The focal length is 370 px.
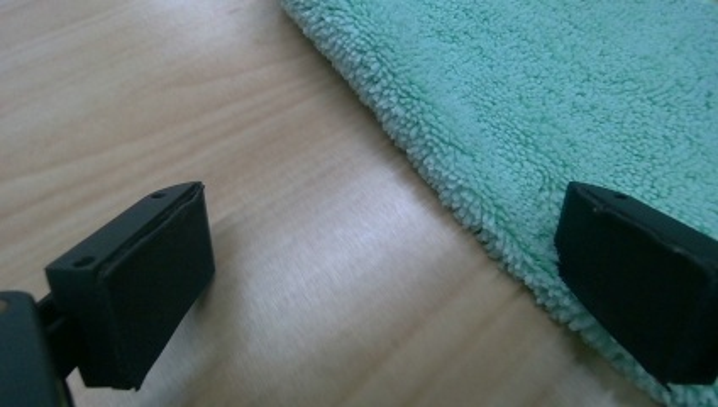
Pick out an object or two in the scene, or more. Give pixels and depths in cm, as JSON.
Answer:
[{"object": "towel", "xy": [542, 102], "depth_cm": 10.6}]

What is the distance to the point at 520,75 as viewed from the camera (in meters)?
0.110

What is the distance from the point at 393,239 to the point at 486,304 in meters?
0.029

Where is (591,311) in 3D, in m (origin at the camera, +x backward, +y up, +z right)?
(-0.078, -0.023, 0.050)

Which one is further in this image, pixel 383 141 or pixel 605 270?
pixel 383 141

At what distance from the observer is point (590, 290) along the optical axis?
7.8 centimetres

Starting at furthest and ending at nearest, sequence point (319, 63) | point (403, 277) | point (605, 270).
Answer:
point (319, 63), point (403, 277), point (605, 270)

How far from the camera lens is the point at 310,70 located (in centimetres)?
12.3

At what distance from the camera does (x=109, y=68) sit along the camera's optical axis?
0.397 feet

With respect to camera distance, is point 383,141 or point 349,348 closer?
point 349,348

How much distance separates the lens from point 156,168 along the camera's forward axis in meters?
0.107

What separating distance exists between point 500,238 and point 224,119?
87 millimetres

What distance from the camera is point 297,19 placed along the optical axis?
0.116 metres

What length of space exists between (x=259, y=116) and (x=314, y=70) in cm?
2.5

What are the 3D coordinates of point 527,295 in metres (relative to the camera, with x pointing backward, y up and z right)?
(-0.091, -0.023, 0.042)

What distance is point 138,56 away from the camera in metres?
0.123

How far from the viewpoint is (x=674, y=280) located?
0.061m

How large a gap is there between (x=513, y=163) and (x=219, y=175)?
0.082 metres
